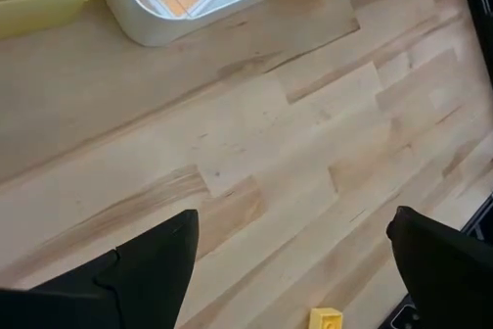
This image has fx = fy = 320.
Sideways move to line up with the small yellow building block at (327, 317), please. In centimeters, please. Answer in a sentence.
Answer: The left-right offset of the small yellow building block at (327, 317) with respect to the end effector is 5.8cm to the right.
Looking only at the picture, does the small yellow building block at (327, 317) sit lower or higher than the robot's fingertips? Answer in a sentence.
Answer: The small yellow building block at (327, 317) is lower in the picture.
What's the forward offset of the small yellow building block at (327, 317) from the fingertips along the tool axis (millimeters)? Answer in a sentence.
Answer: Moving straight along its axis, the tool tip reaches the level of the small yellow building block at (327, 317) after 177mm.
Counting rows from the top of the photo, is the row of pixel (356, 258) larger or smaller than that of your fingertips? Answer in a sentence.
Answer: The row number is larger for pixel (356, 258).
